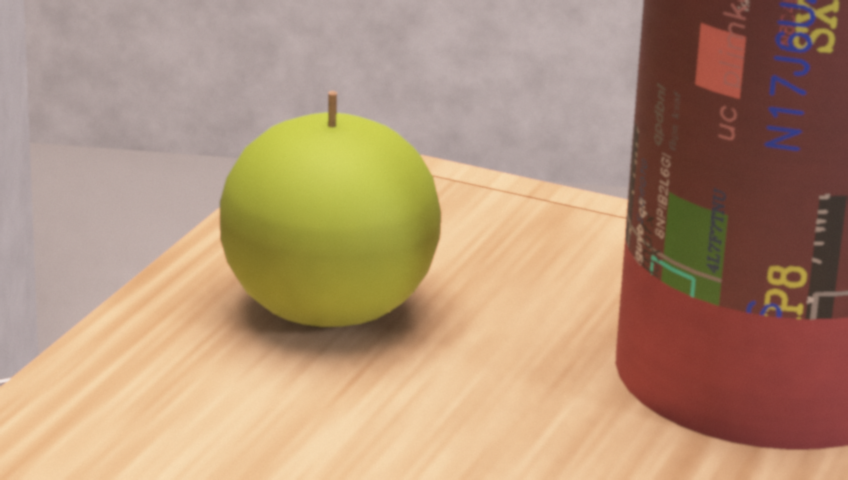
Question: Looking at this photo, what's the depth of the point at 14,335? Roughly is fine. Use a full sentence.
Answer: The camera sees the point at 14,335 at a depth of 9 feet.

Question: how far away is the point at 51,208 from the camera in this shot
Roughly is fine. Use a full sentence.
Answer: From the viewpoint of this photo, the point at 51,208 is 12 feet away.

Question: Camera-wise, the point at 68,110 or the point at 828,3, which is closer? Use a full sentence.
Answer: For the point at 68,110 versus the point at 828,3, closer to the camera is the point at 828,3.

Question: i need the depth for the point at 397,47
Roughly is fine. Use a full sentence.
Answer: Relative to the camera, the point at 397,47 sits at a depth of 12 feet.

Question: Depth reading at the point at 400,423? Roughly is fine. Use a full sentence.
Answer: The point at 400,423 is at a depth of 2 feet.

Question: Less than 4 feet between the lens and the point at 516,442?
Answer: Yes

